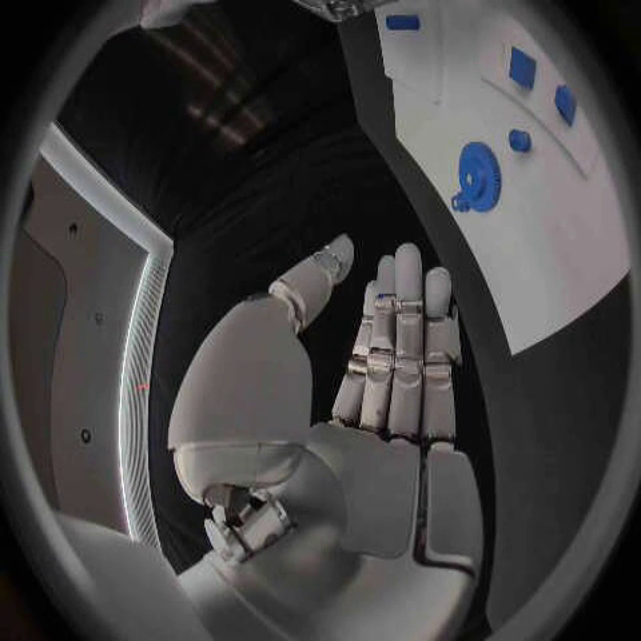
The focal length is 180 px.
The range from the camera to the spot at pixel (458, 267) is 25.2 centimeters.
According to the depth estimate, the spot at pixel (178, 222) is 118.2 centimeters from the camera.
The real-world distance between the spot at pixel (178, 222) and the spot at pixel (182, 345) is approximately 88.5 centimeters.
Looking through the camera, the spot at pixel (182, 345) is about 99.5 centimeters away.
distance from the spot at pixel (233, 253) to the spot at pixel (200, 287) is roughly 30.8 centimeters
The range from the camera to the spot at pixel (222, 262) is 102.3 centimeters.
